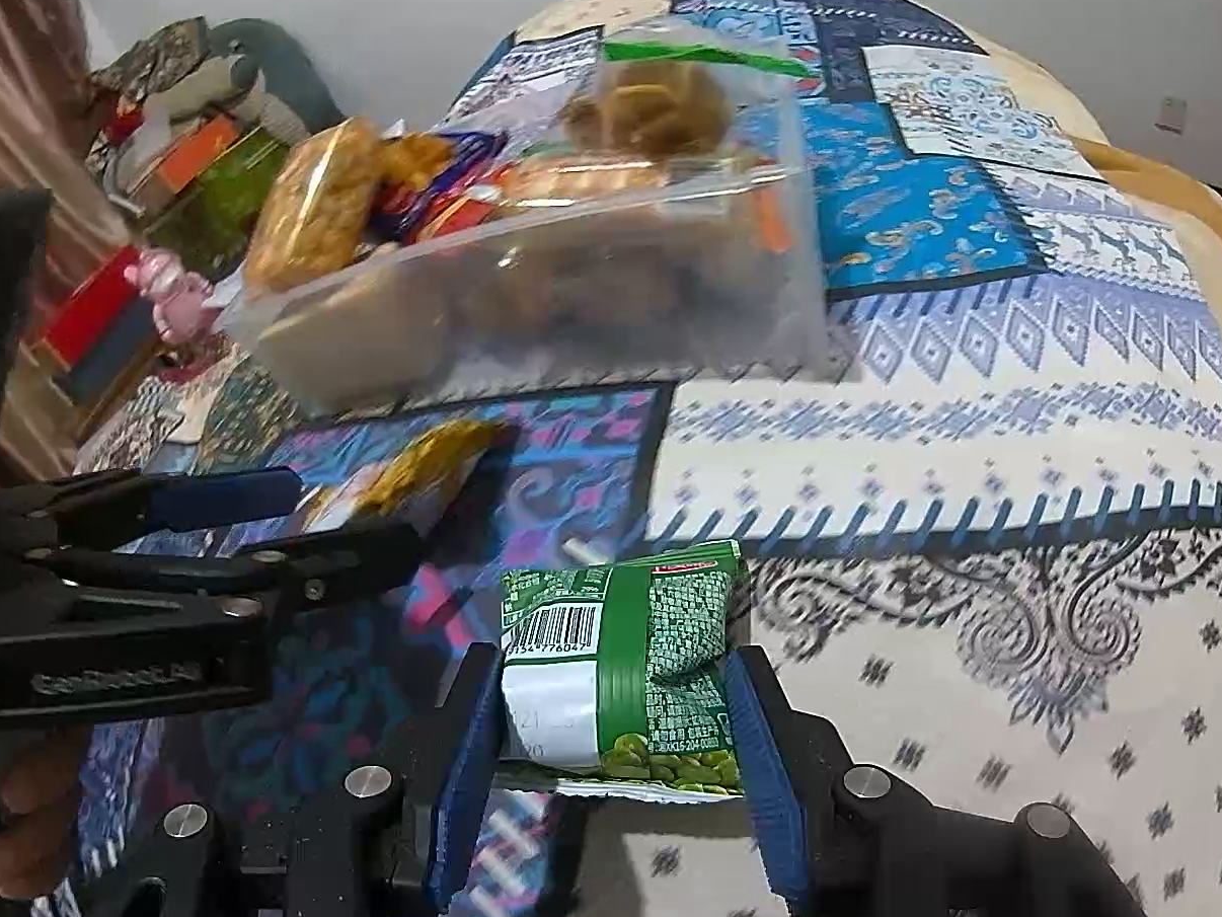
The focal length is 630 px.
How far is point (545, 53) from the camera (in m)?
0.481
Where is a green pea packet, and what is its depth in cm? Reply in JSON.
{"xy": [615, 656], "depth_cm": 11.2}
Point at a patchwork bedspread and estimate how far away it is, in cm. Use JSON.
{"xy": [1071, 546], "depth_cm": 12.9}
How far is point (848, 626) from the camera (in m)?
0.144
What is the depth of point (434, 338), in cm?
23.2
